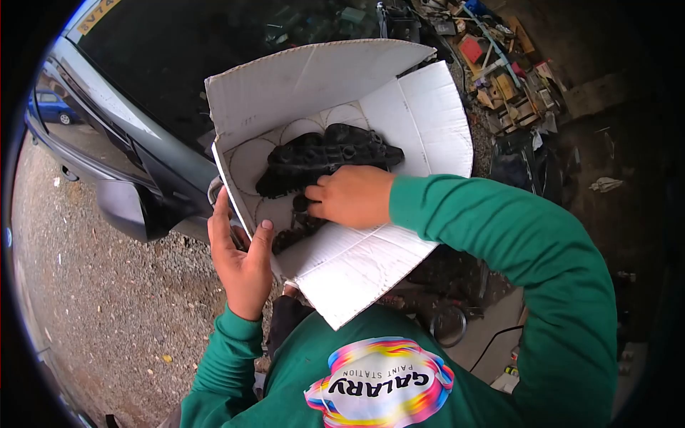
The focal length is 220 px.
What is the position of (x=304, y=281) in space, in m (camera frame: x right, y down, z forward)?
(-0.054, 0.086, 0.278)

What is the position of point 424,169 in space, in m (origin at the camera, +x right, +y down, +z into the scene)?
(0.159, -0.094, 0.408)

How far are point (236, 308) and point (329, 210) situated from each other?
19.0 cm

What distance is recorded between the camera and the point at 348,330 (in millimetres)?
314

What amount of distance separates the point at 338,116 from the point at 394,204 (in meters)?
0.27

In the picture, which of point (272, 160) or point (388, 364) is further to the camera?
point (272, 160)

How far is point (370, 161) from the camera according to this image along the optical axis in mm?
403

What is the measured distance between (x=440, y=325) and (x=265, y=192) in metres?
1.85

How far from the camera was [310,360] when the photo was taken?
27.4 cm

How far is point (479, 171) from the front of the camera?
1956 millimetres

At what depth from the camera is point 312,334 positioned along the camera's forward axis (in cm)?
32.6

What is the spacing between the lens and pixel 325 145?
0.39m

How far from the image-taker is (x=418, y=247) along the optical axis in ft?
0.90

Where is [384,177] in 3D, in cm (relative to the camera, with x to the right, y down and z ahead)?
(5.6, -5.6, 30.2)

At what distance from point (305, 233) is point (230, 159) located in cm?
19.8

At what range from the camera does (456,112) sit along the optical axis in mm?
286

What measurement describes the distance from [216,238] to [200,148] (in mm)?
174

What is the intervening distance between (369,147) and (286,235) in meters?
0.23

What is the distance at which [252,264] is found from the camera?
0.24 m
